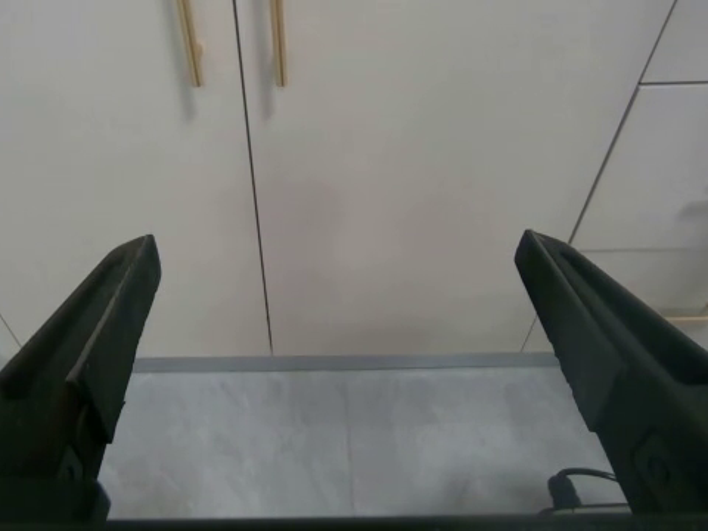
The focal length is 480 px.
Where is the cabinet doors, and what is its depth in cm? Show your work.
Pixel: (427, 162)
Edges: (257, 177), (593, 177)
Size in the image = 593 - 257 = 336 px
Physical size ≈ 39.6 cm
Depth = focal length * physical size / size in the image = 480 * 39.6 / 336 = 56.6 cm
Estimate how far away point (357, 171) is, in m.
0.555
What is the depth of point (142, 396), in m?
0.852
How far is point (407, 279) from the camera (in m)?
0.665
